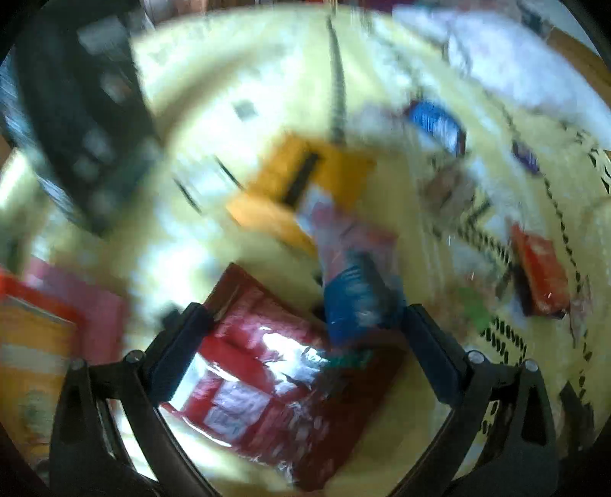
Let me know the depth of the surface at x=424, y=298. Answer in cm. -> 11.1 cm.
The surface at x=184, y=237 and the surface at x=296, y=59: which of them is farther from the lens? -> The surface at x=296, y=59.
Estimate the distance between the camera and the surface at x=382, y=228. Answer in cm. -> 12.9 cm.
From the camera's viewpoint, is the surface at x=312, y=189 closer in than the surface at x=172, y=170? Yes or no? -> Yes.
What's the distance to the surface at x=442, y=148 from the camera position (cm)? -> 17.1 cm.
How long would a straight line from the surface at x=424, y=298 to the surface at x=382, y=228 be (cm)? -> 4.7 cm.
